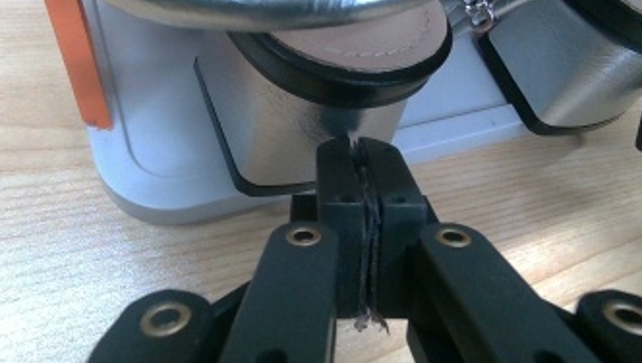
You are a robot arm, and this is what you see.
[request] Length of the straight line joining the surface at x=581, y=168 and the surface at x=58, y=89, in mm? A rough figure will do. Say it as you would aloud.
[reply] one hundred ninety-nine millimetres
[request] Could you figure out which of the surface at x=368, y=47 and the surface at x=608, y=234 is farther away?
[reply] the surface at x=608, y=234
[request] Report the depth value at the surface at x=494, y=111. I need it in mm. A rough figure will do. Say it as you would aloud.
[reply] one hundred sixty-two millimetres
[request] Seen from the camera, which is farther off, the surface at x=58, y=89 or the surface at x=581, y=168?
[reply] the surface at x=581, y=168
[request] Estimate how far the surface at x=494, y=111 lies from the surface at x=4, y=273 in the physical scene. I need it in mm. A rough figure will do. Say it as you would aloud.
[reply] one hundred sixty-six millimetres
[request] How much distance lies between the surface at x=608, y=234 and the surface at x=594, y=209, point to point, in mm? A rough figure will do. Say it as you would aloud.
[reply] eleven millimetres
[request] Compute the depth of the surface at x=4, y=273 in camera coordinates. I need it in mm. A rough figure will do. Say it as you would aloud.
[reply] one hundred eight millimetres
